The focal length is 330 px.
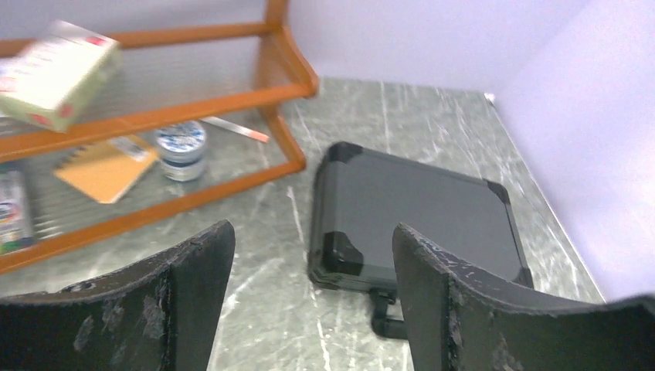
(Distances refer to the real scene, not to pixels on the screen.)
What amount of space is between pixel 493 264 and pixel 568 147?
46.8 cm

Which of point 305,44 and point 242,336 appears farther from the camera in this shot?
point 305,44

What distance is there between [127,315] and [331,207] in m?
0.39

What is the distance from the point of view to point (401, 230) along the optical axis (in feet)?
0.43

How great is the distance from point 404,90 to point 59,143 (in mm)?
679

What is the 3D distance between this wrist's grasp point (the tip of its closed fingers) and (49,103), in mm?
292

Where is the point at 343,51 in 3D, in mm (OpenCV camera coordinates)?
(35, -282, 690)

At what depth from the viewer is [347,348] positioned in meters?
0.45

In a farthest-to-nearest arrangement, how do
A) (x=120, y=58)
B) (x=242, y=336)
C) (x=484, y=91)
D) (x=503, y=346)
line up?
1. (x=484, y=91)
2. (x=242, y=336)
3. (x=120, y=58)
4. (x=503, y=346)

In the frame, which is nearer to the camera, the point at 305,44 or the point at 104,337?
the point at 104,337

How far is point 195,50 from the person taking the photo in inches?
17.12

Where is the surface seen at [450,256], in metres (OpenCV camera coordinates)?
(0.038, 0.021, 0.102)

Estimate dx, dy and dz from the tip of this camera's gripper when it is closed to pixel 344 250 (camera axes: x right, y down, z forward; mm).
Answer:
(28, 61, 269)

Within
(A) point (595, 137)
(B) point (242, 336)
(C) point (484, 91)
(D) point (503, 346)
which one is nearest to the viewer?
(D) point (503, 346)

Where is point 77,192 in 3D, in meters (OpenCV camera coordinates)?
(-0.320, 0.007, 0.423)

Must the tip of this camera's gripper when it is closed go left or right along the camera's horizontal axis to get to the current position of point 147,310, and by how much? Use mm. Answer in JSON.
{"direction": "left", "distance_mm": 36}

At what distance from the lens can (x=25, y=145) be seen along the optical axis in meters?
0.30

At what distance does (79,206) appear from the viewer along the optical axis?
417 mm

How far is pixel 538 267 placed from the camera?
0.65 metres

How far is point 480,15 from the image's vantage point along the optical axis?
688mm

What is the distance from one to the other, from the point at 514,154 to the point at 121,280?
2.949 ft

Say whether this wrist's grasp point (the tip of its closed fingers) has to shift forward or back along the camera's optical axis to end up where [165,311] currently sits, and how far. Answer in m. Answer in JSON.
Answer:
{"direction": "back", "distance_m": 0.064}

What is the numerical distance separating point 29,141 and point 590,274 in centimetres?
93.2

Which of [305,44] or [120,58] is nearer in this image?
[120,58]

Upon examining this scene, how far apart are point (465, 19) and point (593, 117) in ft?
1.15

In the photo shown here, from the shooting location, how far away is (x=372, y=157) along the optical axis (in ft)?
1.69

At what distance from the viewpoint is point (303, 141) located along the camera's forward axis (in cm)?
61.6
